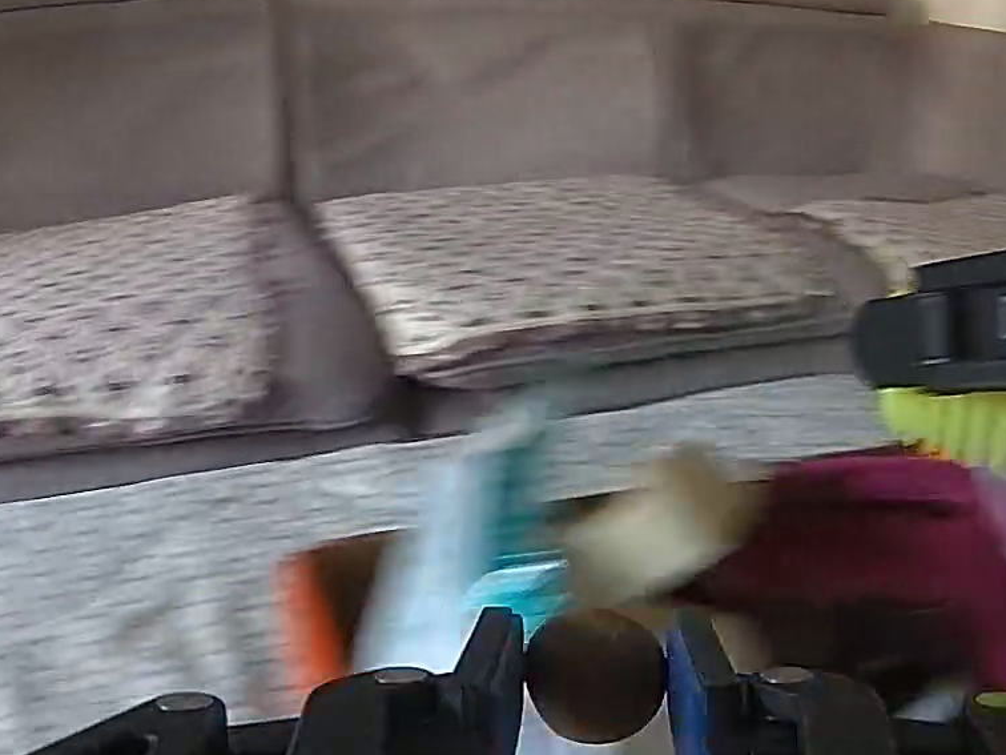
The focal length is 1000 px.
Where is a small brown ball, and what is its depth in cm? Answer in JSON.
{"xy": [595, 679], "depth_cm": 12.9}
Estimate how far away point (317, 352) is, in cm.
82.8
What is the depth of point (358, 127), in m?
1.325
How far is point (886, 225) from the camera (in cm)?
124.4
